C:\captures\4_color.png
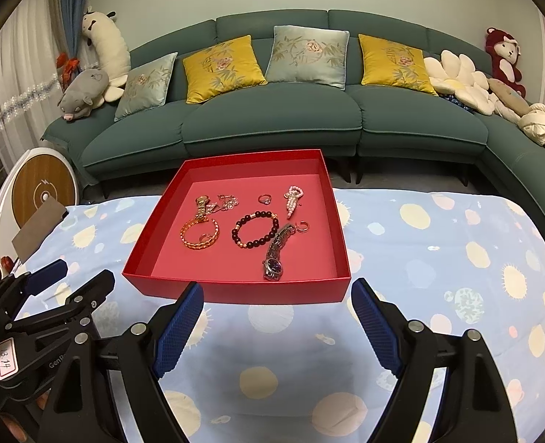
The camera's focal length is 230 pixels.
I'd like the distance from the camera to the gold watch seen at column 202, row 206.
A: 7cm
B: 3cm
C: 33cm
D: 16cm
C

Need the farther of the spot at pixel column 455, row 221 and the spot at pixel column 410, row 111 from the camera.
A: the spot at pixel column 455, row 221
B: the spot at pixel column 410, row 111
B

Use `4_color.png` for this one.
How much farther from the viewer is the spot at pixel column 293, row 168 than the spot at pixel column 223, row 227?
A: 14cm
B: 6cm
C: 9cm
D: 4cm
B

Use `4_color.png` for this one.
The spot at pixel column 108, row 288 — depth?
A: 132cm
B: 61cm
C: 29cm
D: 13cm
D

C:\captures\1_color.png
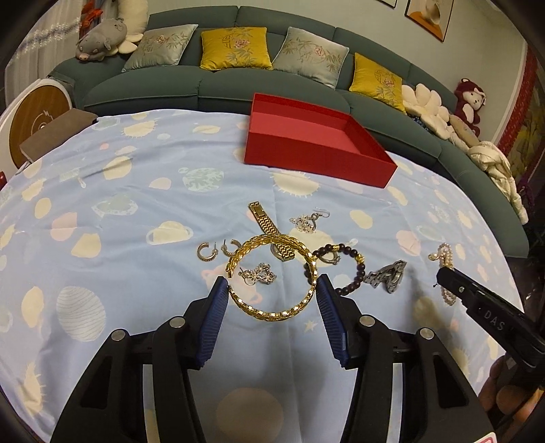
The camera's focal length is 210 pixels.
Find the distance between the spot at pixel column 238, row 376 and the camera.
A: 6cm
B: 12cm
B

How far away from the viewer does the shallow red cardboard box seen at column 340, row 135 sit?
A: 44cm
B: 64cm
A

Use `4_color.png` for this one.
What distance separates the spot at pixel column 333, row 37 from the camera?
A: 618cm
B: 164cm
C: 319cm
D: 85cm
D

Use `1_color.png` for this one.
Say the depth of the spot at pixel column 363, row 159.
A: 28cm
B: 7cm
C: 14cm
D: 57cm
A

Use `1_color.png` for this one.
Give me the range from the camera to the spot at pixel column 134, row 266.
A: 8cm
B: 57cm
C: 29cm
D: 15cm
D

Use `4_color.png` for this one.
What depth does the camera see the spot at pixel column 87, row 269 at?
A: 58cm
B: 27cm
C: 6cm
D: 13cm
B

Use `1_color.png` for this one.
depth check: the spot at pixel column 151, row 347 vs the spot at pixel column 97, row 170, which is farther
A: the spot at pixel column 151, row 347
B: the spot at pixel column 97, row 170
B

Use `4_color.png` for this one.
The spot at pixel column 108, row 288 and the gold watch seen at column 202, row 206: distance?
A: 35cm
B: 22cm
B

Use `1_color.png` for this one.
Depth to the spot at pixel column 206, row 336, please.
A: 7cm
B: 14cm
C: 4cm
A

